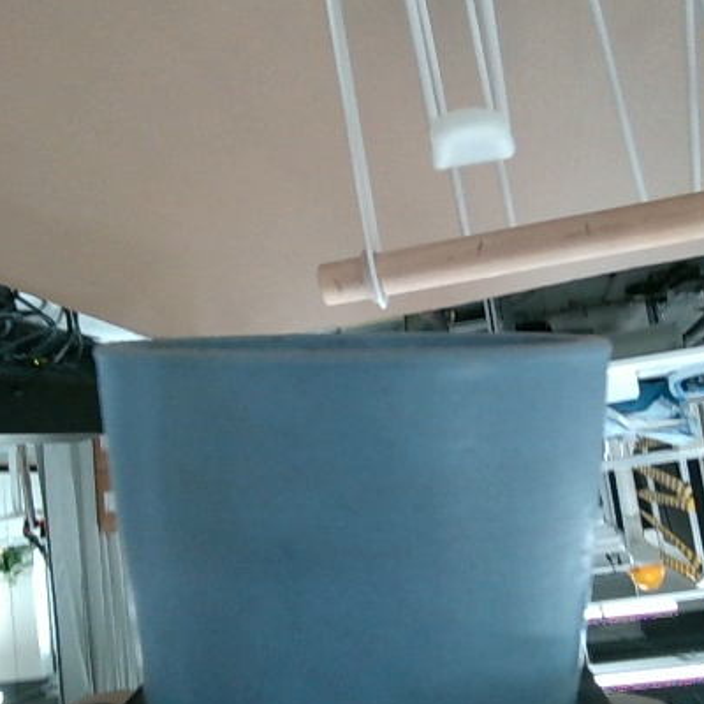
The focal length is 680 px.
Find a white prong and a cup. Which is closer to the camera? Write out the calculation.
White prong: pixel (474, 139), depth ≈ 16.7 cm
Cup: pixel (359, 564), depth ≈ 8.1 cm
Compare the depths: 8.1 < 16.7
Answer: cup
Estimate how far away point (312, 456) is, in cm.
7.8
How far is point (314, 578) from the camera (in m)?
0.082
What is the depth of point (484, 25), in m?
0.360
